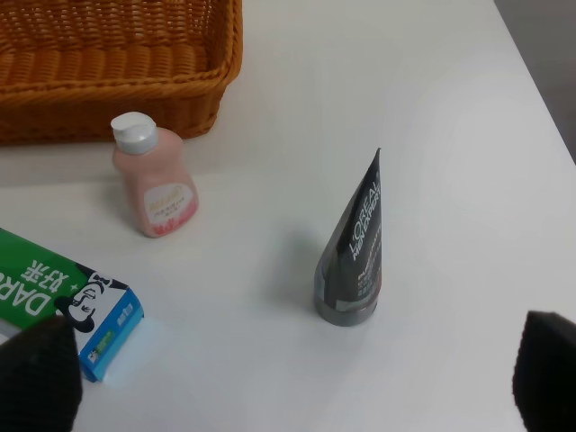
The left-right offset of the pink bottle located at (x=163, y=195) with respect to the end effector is 9.7 cm to the left.
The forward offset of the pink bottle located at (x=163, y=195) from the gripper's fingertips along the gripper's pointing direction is 29.1 cm.
